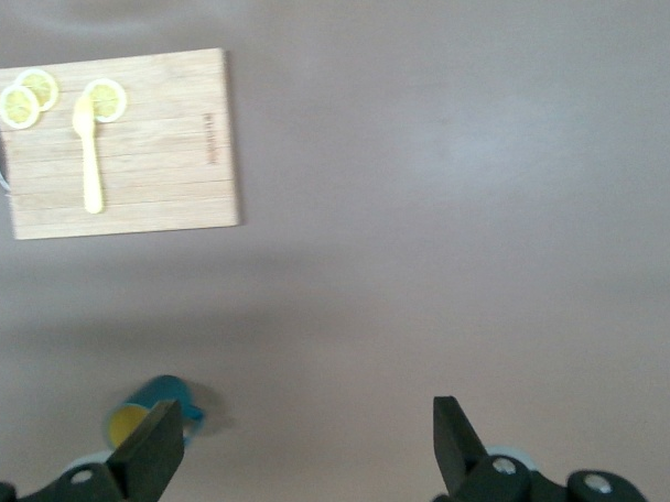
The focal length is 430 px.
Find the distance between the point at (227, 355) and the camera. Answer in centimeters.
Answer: 63.0 cm.
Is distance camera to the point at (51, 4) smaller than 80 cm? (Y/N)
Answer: Y.
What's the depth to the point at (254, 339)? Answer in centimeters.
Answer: I'd say 62.4 cm.
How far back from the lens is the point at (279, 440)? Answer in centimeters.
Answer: I'd say 64.1 cm.
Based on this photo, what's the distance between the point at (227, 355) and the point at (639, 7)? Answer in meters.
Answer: I get 0.718 m.
